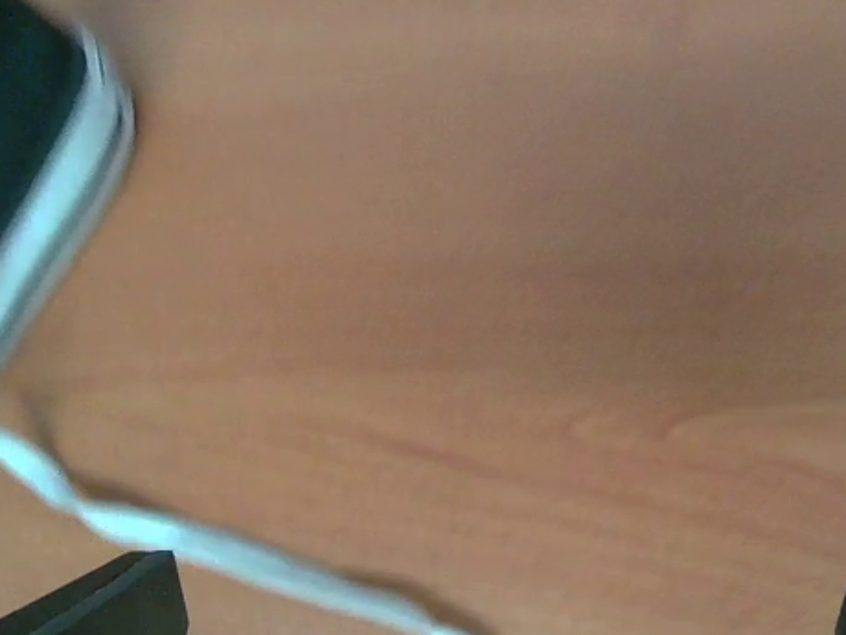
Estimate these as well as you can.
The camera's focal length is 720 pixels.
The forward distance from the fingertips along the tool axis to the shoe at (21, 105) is 6 inches.
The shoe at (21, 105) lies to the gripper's left.
